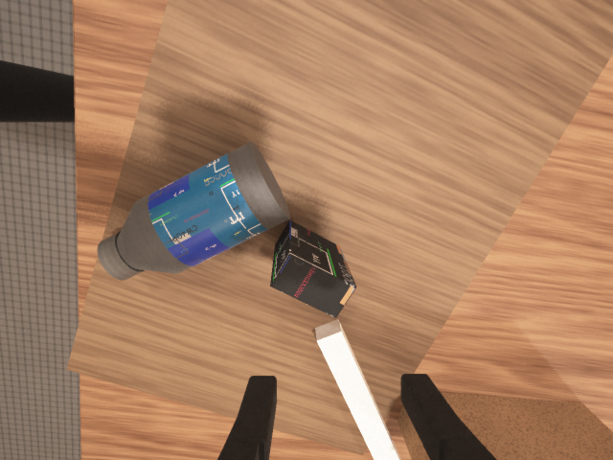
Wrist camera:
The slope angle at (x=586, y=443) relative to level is 90°.
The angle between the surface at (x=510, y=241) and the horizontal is 0°.
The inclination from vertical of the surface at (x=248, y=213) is 74°.
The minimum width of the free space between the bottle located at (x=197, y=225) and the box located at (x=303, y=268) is 8 millimetres.
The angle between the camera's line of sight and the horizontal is 72°.
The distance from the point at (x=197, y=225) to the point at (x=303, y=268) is 64 millimetres.
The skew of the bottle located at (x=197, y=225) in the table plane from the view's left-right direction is 26°.
